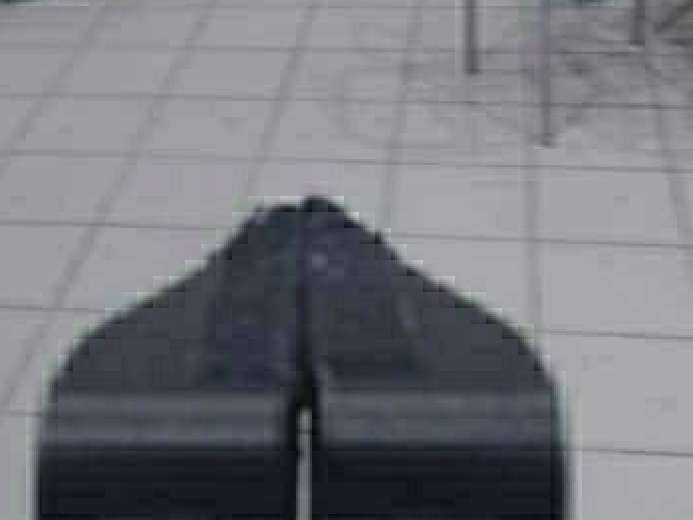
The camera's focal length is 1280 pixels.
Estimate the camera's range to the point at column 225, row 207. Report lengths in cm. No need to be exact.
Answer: The depth is 245 centimetres.
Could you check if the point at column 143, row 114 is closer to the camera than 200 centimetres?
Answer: no
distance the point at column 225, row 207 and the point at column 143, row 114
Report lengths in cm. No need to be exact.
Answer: Roughly 45 centimetres in a straight line.
